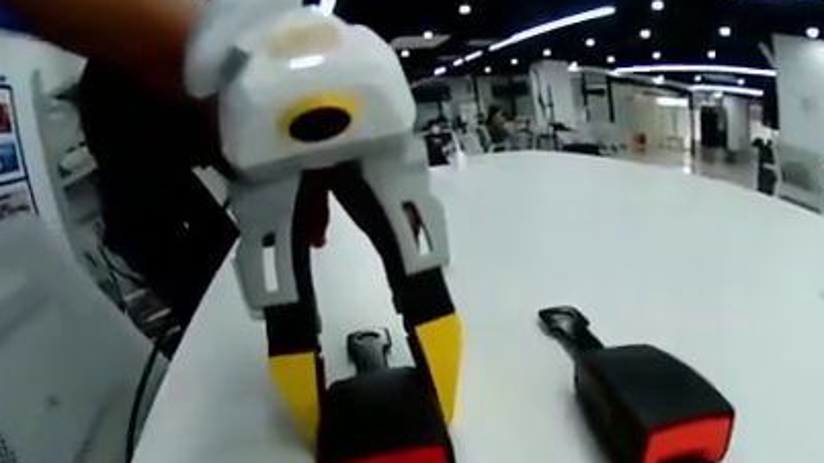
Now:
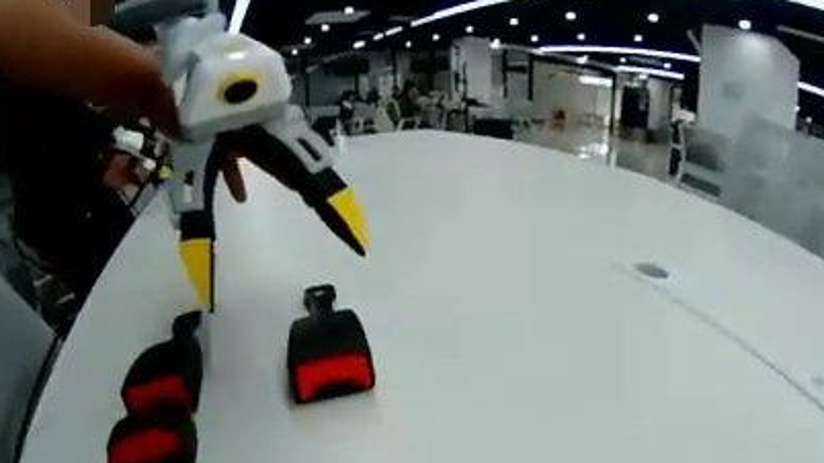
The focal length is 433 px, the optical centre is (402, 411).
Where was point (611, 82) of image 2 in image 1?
[688, 102]
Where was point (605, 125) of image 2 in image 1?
[686, 148]
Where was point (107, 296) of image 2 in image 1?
[231, 308]
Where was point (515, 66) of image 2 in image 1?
[594, 89]
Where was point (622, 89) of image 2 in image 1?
[699, 108]
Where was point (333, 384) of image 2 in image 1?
[687, 453]
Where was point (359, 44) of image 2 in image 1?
[440, 70]
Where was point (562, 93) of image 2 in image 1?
[642, 115]
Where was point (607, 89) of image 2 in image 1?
[685, 109]
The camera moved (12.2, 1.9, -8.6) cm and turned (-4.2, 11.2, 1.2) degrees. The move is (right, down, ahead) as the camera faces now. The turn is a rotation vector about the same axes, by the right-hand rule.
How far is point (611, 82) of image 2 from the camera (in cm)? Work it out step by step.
In image 1: (688, 102)
Lens distortion: too large to triangulate
Estimated depth ≈ 409.1 cm
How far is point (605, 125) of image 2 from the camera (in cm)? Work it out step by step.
In image 1: (686, 148)
Lens distortion: too large to triangulate
Estimated depth ≈ 448.4 cm
